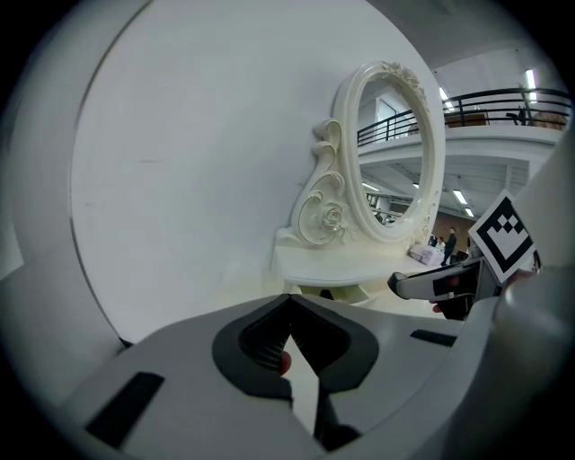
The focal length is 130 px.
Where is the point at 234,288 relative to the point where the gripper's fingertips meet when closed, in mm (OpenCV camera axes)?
(-130, 81, 170)

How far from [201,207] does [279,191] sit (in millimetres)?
191

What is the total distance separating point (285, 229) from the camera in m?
0.338

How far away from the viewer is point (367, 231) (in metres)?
0.369

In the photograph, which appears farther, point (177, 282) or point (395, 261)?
point (395, 261)

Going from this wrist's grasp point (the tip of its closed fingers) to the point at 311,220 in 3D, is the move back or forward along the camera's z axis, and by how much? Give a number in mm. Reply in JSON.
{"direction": "forward", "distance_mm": 217}

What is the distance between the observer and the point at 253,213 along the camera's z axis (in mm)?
322

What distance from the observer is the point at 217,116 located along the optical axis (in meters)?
0.234

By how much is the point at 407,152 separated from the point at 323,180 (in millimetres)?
3625

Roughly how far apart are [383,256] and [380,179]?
16.570ft

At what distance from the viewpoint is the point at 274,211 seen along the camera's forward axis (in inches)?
13.11

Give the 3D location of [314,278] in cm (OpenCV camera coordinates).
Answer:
(4.2, 8.4, 22.0)

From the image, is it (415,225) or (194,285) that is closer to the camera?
(194,285)

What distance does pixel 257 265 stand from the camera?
0.359m

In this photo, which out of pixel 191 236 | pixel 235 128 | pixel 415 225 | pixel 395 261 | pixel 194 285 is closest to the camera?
pixel 235 128

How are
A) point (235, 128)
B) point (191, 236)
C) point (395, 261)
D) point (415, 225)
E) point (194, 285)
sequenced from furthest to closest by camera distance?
point (415, 225)
point (395, 261)
point (194, 285)
point (191, 236)
point (235, 128)

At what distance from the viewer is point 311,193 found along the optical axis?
30.2 centimetres

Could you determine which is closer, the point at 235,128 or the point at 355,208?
the point at 235,128

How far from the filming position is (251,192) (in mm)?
307

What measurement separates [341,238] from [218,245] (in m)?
0.327

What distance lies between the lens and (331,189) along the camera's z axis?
1.030ft

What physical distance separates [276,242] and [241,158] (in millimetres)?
215

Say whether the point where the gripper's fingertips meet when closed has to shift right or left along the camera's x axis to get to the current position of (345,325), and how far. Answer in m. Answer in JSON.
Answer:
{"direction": "right", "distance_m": 0.022}

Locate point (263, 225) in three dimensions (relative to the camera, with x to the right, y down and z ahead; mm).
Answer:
(-64, -11, 335)

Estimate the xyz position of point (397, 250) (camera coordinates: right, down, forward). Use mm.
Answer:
(427, 83, 451)

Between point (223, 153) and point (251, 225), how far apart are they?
181mm

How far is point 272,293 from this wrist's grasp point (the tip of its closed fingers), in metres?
0.208
